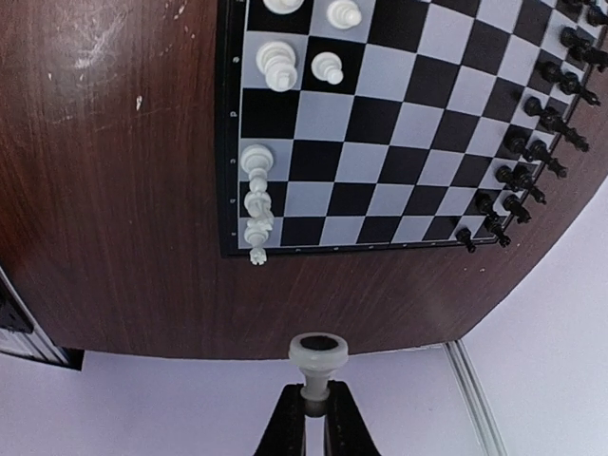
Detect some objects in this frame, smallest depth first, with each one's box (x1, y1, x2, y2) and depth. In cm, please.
1. black chess piece: [542, 62, 601, 105], 17.2 cm
2. chessboard: [216, 0, 603, 256], 19.4 cm
3. black chess piece: [523, 97, 589, 152], 19.6 cm
4. black chess piece: [505, 136, 527, 158], 20.9 cm
5. black chess piece: [524, 140, 567, 179], 21.6 cm
6. black chess piece: [476, 194, 499, 219], 25.3 cm
7. black chess piece: [503, 195, 531, 224], 25.7 cm
8. black chess piece: [484, 217, 511, 248], 27.8 cm
9. black chess piece: [456, 228, 476, 254], 28.0 cm

